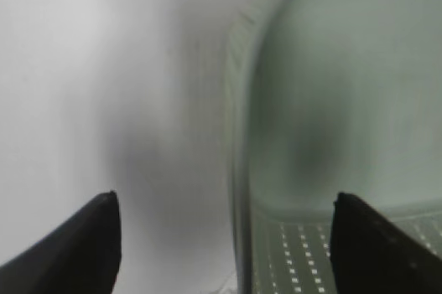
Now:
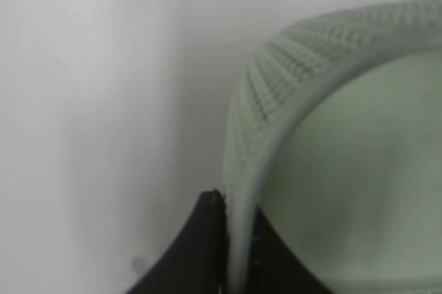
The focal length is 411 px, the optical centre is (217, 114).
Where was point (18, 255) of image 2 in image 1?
out of view
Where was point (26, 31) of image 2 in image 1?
out of view
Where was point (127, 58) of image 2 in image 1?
[44, 192]
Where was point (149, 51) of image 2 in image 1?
[64, 183]
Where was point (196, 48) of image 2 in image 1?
[110, 175]
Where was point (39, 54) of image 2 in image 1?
out of view
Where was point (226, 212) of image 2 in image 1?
on the gripper
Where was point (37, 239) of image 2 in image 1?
out of view
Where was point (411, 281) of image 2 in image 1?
out of view
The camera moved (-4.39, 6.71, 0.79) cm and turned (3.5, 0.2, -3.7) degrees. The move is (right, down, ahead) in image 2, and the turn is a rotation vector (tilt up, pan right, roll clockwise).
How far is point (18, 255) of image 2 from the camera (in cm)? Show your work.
Match in image 1: out of view, so can't triangulate
Estimated depth ≈ 20.2 cm
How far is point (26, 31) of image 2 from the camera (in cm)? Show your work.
Match in image 1: out of view, so can't triangulate
Estimated depth ≈ 17.3 cm
